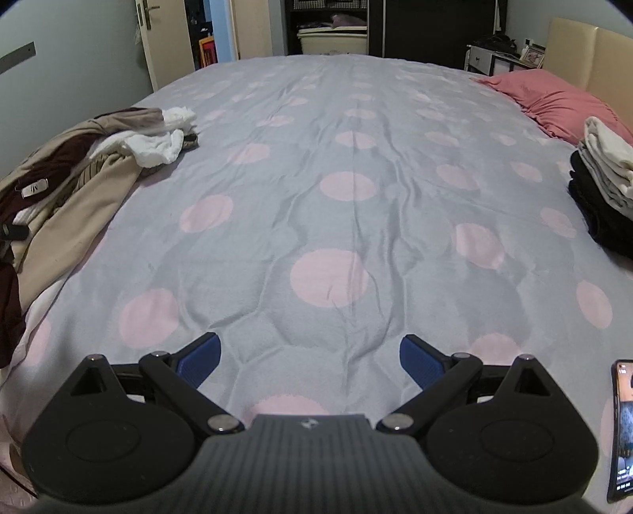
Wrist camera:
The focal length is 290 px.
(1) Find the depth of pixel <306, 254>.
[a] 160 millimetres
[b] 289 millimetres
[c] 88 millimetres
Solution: b
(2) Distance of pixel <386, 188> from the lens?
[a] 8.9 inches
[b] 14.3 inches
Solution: b
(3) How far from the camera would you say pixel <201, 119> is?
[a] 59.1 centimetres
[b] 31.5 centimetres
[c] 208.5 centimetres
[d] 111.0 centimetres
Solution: a
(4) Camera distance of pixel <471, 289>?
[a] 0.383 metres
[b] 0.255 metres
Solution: b
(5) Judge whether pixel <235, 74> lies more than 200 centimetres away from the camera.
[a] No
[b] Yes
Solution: a
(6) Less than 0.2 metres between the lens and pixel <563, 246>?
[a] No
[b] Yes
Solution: a
